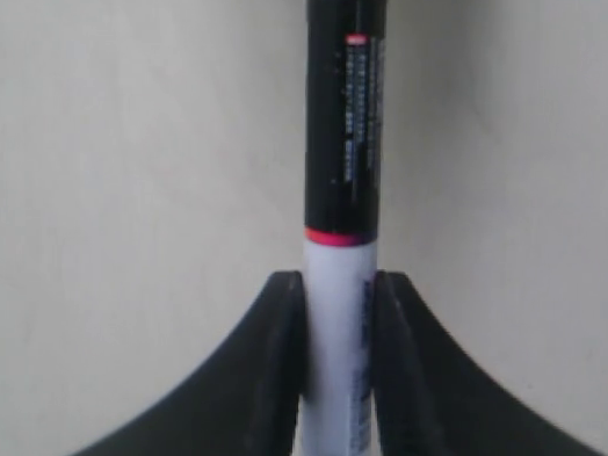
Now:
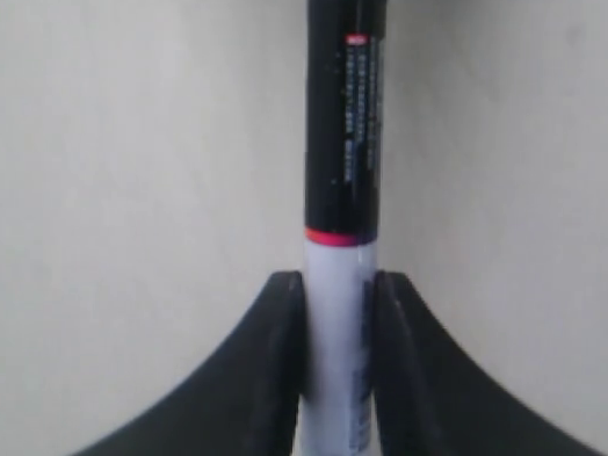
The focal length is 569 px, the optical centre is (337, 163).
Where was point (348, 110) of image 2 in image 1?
moved
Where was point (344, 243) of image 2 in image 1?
moved
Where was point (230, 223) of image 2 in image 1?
out of view
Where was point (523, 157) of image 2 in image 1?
out of view
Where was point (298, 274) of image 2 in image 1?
on the gripper
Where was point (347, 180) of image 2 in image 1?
moved
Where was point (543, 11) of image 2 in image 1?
out of view
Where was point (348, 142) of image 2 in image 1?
moved
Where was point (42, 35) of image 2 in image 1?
out of view
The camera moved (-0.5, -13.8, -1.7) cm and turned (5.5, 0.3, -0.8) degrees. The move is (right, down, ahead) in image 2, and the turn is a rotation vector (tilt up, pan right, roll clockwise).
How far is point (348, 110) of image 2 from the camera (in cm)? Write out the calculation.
Match in image 1: it moved, so can't triangulate
Estimated depth ≈ 9.3 cm
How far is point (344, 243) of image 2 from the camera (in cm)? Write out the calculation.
Match in image 1: it moved, so can't triangulate
Estimated depth ≈ 9.9 cm
